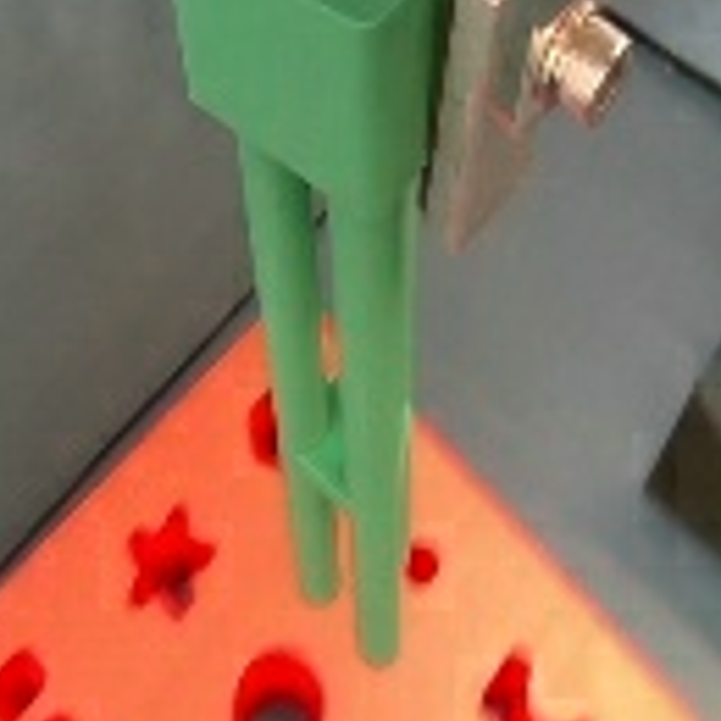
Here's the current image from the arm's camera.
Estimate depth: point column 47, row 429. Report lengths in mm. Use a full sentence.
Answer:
The range from the camera to point column 47, row 429 is 419 mm.
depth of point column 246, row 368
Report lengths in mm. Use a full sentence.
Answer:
From the viewpoint of this photo, point column 246, row 368 is 412 mm away.
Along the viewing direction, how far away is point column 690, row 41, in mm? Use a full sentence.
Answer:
The distance from the camera to point column 690, row 41 comes out to 577 mm.
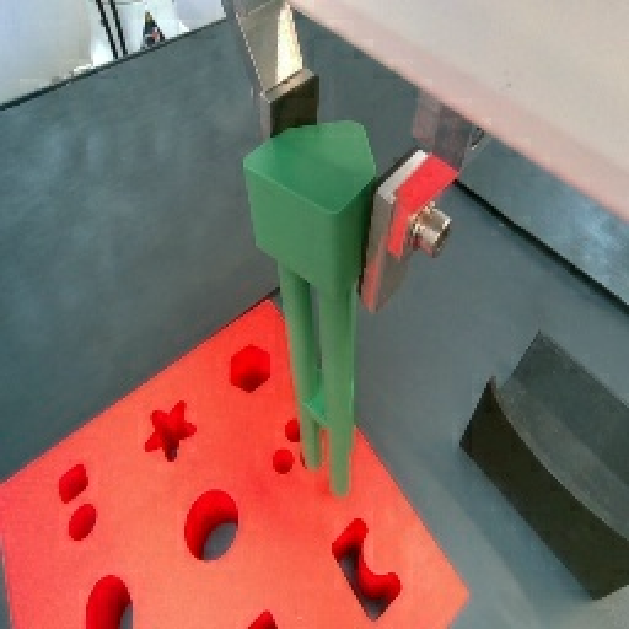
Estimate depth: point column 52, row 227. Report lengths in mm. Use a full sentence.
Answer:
The range from the camera to point column 52, row 227 is 323 mm.
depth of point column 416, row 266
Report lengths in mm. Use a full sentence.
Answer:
From the viewpoint of this photo, point column 416, row 266 is 439 mm away.
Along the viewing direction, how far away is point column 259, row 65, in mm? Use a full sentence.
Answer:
The distance from the camera to point column 259, row 65 comes out to 125 mm.
